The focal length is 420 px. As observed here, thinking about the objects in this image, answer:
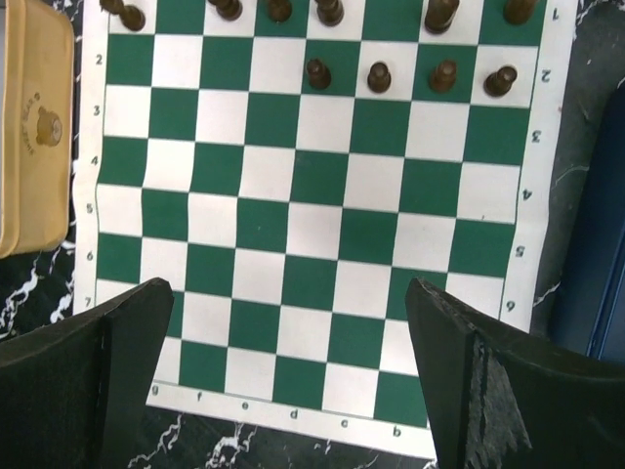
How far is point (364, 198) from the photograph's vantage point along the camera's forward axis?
0.942ft

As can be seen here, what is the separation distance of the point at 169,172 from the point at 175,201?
2.2cm

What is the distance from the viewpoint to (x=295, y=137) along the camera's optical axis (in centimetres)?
29.2

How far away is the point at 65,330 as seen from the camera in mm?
92

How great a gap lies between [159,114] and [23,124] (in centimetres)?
8.7

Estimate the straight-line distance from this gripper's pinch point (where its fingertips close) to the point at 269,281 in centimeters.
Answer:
15.6

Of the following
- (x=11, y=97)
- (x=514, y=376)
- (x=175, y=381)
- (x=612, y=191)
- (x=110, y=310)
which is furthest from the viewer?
(x=175, y=381)

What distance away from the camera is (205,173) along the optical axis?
30.4 centimetres

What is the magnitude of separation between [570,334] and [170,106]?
0.30 meters

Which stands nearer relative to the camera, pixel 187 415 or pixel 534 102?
pixel 534 102

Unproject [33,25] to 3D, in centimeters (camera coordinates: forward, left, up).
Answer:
(27.6, 18.4, 13.7)

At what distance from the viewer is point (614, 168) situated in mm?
235

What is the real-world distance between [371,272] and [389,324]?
0.04 m

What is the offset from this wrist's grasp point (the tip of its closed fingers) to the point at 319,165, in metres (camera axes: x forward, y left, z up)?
(0.141, -0.014, 0.066)

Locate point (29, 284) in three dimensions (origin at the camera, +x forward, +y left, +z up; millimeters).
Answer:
(338, 229, -41)

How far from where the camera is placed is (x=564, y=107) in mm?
265

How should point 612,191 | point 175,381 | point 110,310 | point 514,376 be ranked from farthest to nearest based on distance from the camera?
point 175,381 > point 612,191 > point 110,310 > point 514,376

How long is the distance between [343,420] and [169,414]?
0.14 m

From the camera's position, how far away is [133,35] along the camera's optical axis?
305mm

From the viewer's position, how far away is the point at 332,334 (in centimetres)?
29.9

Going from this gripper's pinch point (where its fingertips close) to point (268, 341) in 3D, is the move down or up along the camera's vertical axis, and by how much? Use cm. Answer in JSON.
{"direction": "down", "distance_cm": 5.9}

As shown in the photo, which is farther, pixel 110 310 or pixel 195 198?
pixel 195 198

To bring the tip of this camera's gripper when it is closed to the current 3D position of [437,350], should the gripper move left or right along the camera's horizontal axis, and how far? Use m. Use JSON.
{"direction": "right", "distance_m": 0.043}

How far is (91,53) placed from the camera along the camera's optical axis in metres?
0.31

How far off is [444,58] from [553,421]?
0.844 feet

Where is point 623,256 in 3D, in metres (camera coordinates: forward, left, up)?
(0.215, -0.158, -0.011)

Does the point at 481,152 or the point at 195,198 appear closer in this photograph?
the point at 481,152
